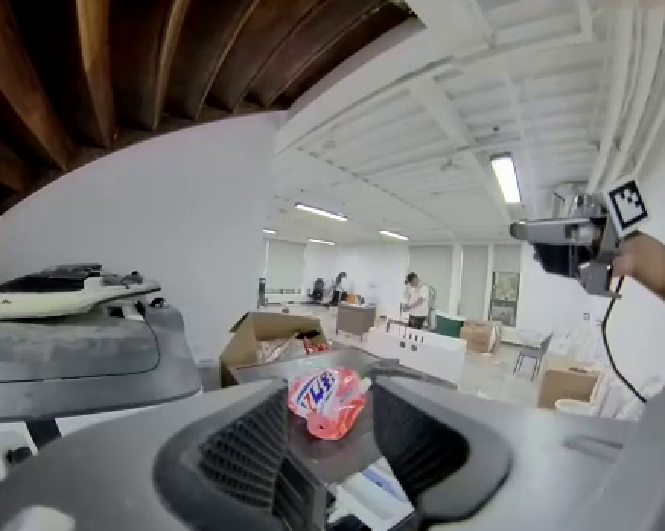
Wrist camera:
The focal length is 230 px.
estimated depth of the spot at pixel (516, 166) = 211 cm
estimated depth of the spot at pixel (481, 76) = 115 cm
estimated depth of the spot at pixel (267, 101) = 143 cm
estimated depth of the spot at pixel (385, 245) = 556 cm
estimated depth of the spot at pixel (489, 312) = 479 cm
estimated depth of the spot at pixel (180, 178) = 125 cm
